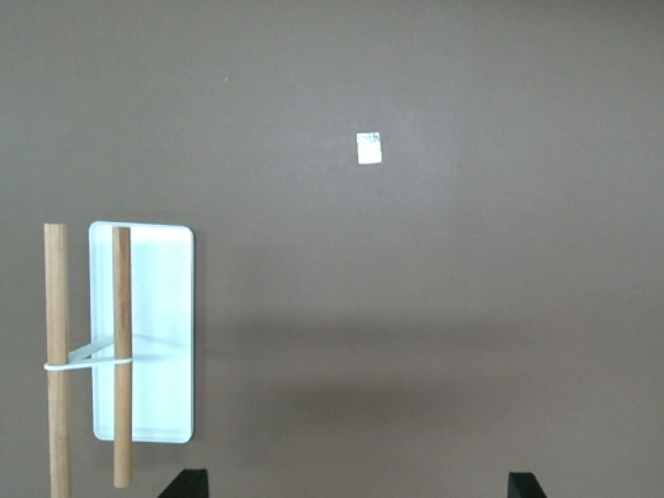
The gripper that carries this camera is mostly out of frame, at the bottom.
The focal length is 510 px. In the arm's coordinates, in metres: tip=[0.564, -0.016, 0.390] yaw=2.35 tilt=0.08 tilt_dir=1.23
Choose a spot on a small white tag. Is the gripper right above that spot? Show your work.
Small white tag: pixel (369, 148)
Spot straight below the gripper: (369, 290)
Offset right in the image ≈ 0.003 m
Offset up in the image ≈ 0.149 m
Image right, in the arm's axes = (cos(yaw), sin(yaw)) = (cos(2.35), sin(2.35)) = (-0.703, 0.711)
Image up, in the arm's axes = (-sin(yaw), cos(yaw)) = (-0.711, -0.703)
Move = offset right × image right + offset up × image up = 0.003 × (-0.703, 0.711) + 0.149 × (-0.711, -0.703) = (-0.108, -0.103) m
Target = tip + move = (0.564, -0.016) + (-0.108, -0.103) = (0.456, -0.119) m
Length of the move = √((-0.108)² + (-0.103)²) = 0.149 m
Lined up (within 0.02 m)? 0.149 ≥ 0.02, so no
